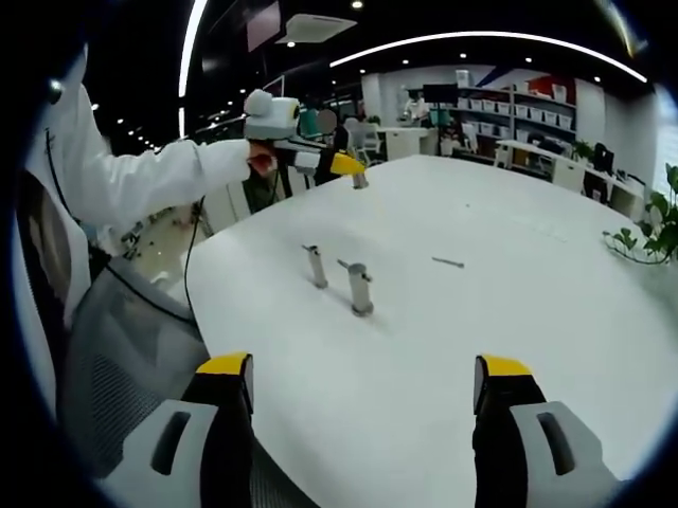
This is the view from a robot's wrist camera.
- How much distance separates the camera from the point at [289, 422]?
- 16.1cm.
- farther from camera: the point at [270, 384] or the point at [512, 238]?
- The point at [512, 238].
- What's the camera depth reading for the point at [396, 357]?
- 21.2cm.
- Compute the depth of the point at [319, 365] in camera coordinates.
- 21.4cm.
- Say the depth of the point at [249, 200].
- 208.6cm.
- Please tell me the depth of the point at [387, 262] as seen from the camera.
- 34.4cm.
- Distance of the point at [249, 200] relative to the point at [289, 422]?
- 229.8cm.
